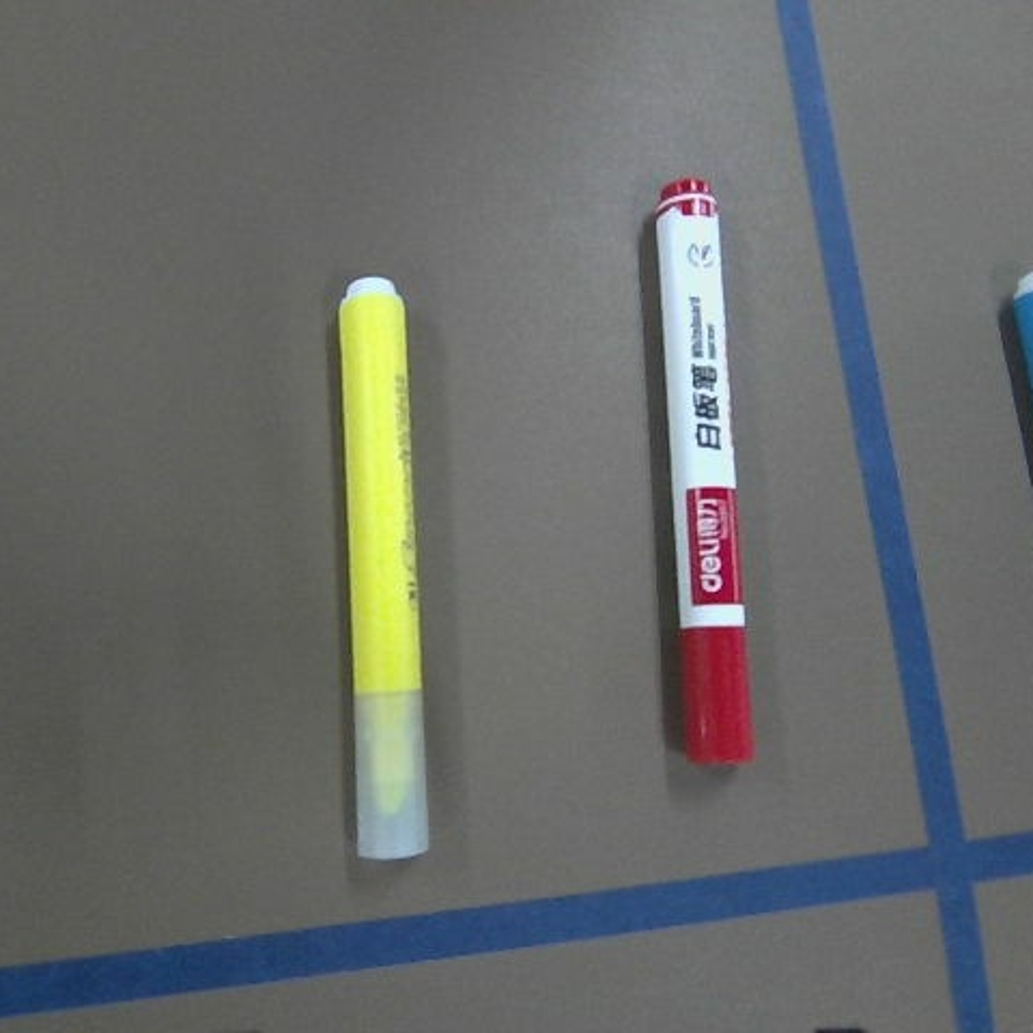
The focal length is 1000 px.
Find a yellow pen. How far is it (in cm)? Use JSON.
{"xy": [384, 586], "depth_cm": 22.5}
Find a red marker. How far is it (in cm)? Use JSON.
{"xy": [685, 220], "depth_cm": 25.0}
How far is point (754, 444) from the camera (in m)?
0.258
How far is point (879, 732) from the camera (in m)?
0.249
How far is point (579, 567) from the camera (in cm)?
24.6
